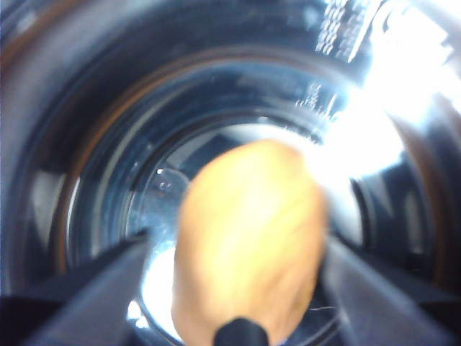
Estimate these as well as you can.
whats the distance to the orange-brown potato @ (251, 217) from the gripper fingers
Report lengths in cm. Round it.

~3cm.

